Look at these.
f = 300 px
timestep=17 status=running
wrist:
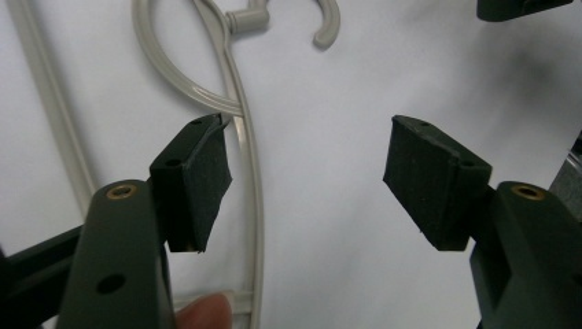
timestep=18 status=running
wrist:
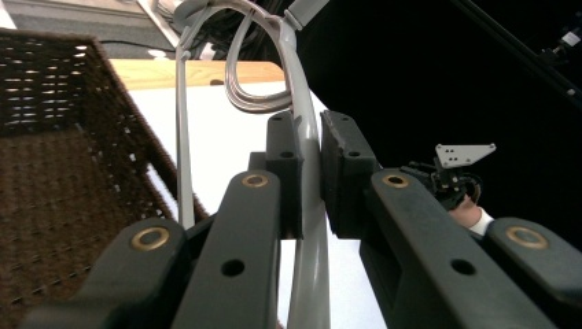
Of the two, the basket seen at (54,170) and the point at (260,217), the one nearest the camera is the point at (260,217).
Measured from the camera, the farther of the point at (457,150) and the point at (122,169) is the point at (457,150).
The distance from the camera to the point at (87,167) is 0.332 metres.
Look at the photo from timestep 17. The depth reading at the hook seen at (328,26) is 0.209 metres.
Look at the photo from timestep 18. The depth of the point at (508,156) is 1.142 metres.
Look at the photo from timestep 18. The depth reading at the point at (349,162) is 0.083 metres.
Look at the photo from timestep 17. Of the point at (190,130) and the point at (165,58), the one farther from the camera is the point at (165,58).
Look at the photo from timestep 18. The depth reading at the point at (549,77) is 1.031 metres.
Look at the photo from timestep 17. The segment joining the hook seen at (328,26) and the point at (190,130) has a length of 0.152 metres.
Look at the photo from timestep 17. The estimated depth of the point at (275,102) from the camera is 0.187 metres.
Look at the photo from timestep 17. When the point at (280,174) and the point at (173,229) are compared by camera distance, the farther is the point at (280,174).
